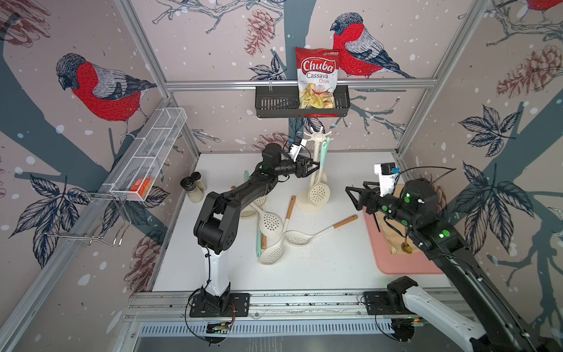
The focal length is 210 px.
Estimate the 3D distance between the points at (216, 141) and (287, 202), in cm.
56.4
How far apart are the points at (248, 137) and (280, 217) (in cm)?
51.0
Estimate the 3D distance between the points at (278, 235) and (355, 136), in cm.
71.7
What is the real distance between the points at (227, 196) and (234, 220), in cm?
6.8
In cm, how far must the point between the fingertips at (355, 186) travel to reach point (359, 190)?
8.4
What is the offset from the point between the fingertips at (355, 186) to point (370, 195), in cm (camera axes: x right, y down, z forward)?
1.0, 1.9, -10.1
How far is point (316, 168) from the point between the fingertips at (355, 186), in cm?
16.9
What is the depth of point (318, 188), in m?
0.882
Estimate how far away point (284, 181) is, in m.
0.805
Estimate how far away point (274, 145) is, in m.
0.745
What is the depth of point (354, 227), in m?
0.937
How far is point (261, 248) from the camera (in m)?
0.868
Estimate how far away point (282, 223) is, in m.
0.944
